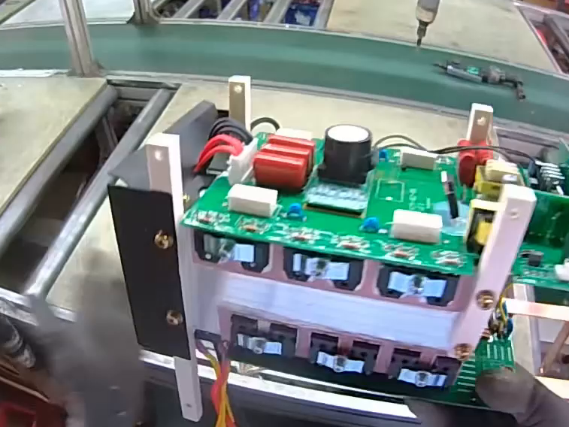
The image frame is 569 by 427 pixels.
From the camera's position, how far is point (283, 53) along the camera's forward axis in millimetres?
1152

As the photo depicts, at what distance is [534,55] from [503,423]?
135.1 cm

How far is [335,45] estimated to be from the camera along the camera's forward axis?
1.17 metres

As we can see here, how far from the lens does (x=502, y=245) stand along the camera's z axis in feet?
0.59

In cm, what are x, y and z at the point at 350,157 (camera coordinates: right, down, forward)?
(3.4, -2.8, 23.6)

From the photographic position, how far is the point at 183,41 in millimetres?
1227

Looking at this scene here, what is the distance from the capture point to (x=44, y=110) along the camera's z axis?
3.155 ft

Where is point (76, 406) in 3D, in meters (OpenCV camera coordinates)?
(-0.164, 0.156, 0.321)

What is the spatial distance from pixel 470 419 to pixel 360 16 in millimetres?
1300

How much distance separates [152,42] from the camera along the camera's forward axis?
1235mm

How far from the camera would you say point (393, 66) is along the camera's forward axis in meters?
1.09

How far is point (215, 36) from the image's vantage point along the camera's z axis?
4.078ft

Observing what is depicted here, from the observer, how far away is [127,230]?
23.0 cm

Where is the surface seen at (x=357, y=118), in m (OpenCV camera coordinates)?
(0.144, -0.185, 0.883)
